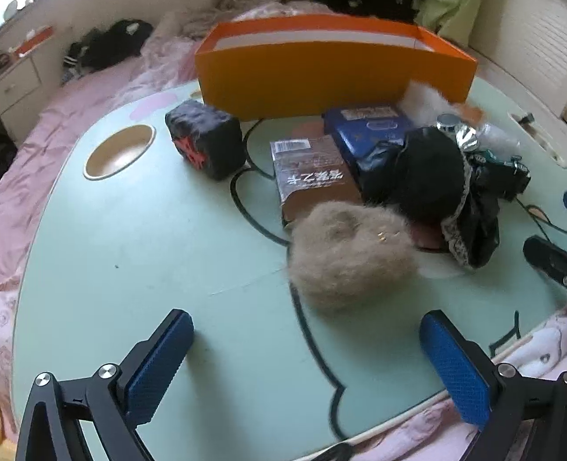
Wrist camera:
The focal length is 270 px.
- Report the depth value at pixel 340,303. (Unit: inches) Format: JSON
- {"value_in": 4.4}
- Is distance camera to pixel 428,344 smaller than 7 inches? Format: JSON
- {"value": true}
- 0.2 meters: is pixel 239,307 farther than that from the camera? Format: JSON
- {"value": false}
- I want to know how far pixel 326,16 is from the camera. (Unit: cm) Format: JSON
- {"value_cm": 23.2}
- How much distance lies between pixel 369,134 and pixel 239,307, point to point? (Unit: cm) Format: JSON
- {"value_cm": 12.7}
